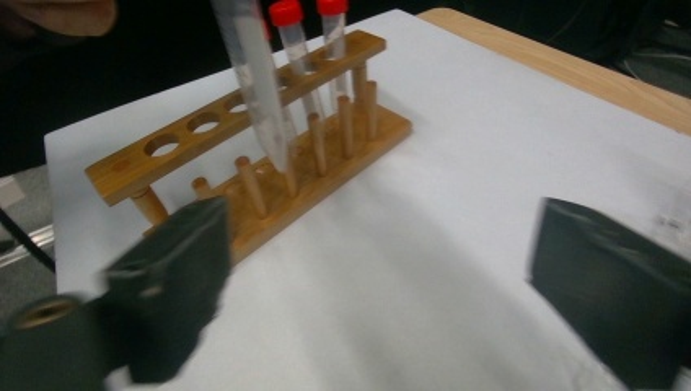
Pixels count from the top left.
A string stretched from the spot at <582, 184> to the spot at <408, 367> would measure 20.5 cm.
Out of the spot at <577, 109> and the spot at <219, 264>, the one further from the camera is the spot at <577, 109>.
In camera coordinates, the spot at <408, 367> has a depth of 20.3 cm.
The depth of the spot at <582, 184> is 28.3 cm.
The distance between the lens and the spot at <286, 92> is 25.6 cm.
